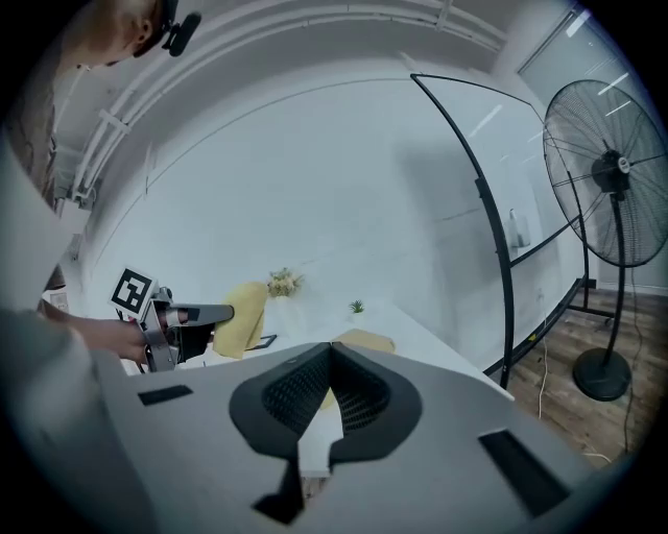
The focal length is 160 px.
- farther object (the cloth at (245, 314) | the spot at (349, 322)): The spot at (349, 322)
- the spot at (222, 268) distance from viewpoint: 76 centimeters
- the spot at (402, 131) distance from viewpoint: 71 centimeters
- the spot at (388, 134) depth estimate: 72 centimeters
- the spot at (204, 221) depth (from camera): 78 centimeters
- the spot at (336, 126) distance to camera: 73 centimeters
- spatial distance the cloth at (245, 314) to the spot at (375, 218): 66 centimeters
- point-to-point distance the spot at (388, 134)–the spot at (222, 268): 120 centimeters
